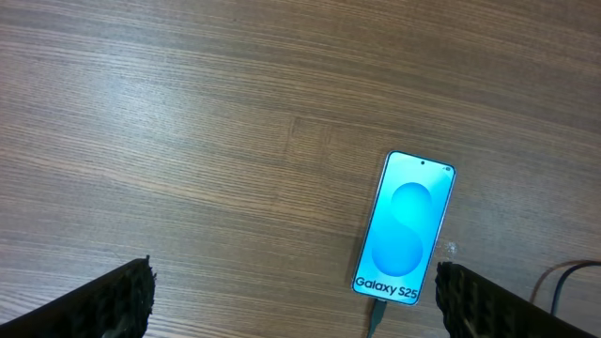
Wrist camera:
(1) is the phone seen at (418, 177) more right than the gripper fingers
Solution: Yep.
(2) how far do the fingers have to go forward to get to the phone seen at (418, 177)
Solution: Roughly 19.3cm.
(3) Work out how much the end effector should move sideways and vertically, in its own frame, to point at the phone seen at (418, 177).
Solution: 11.5cm right and 6.5cm down.
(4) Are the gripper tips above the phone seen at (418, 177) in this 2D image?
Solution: Nope.
